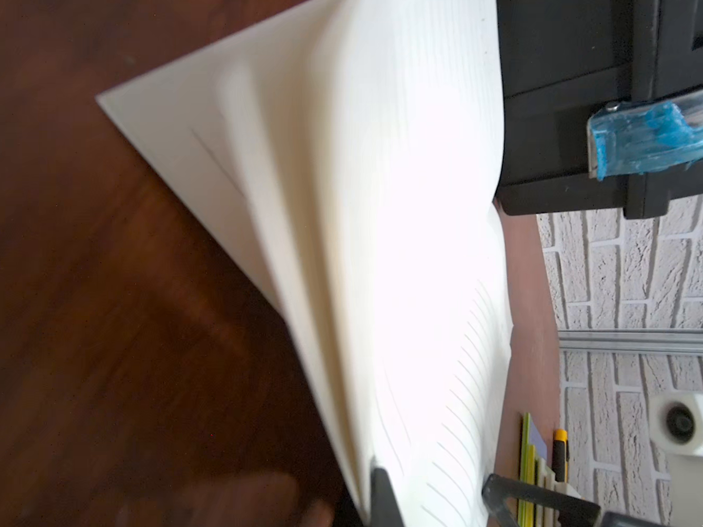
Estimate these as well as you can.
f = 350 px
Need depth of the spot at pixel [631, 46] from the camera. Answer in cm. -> ~18.5 centimetres
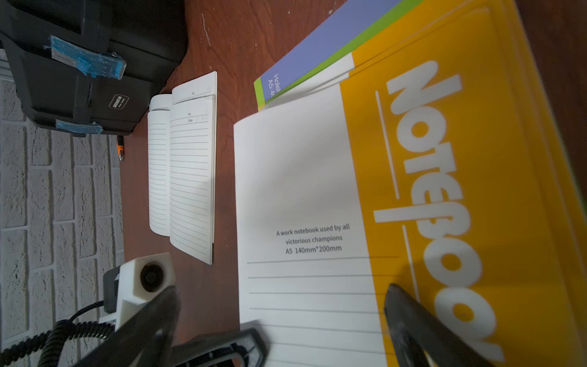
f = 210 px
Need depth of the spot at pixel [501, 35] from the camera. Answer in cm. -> ~8.4 centimetres
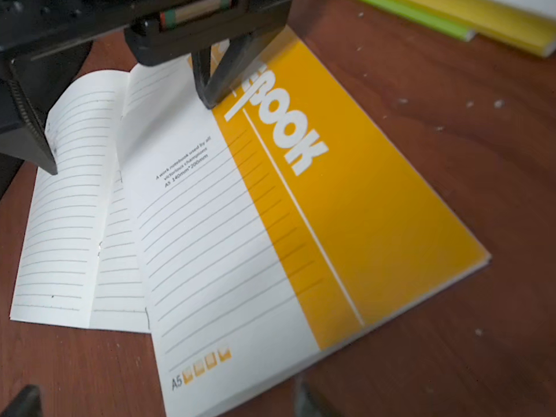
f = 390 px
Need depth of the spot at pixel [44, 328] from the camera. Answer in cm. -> ~28.6 centimetres
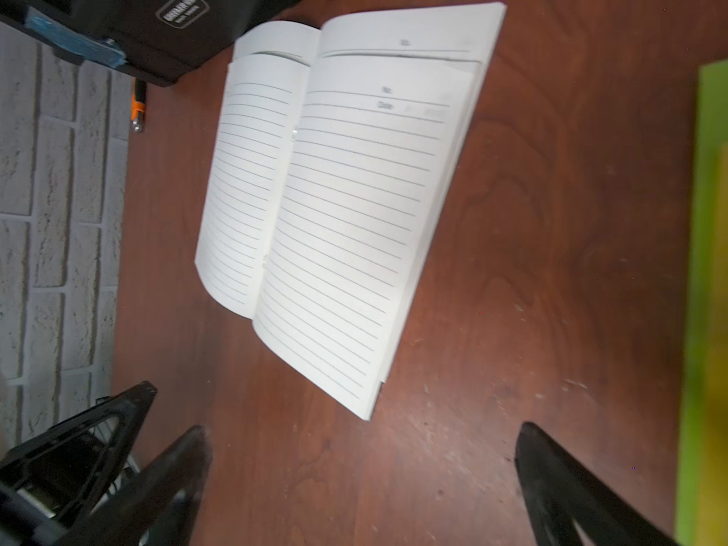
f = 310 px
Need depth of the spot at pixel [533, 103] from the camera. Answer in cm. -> ~13.8 centimetres
